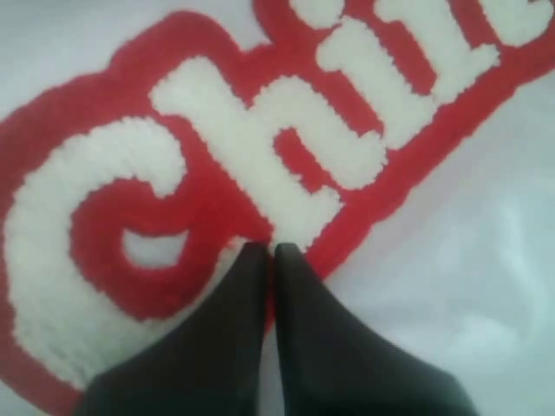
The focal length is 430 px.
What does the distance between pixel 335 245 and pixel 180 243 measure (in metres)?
0.051

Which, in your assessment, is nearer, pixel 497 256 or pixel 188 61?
pixel 188 61

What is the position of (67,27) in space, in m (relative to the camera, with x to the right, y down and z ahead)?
(-0.056, -0.044, 0.117)

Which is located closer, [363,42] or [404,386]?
[404,386]

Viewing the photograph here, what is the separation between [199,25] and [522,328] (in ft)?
0.520

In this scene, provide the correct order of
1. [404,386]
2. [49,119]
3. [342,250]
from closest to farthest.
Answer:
[404,386] < [49,119] < [342,250]

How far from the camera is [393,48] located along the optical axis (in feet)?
0.488

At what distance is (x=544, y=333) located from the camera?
16.5 cm

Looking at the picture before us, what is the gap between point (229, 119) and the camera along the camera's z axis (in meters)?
0.131

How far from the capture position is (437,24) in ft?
0.505

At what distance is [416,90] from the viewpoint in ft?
0.499

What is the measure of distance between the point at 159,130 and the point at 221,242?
38 millimetres

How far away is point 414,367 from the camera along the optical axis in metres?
0.067

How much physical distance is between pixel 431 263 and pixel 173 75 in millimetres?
108

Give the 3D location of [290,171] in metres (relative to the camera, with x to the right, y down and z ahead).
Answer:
(0.005, -0.006, 0.137)

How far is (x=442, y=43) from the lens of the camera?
0.509 feet

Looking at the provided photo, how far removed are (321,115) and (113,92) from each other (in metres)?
0.064

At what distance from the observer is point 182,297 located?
0.127 metres

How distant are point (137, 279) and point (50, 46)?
0.223 ft

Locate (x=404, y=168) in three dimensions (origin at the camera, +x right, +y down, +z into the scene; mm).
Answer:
(45, -7, 151)

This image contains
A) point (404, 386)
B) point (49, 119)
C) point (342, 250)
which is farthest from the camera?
point (342, 250)

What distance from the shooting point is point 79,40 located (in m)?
0.118

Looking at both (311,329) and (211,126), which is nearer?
(311,329)
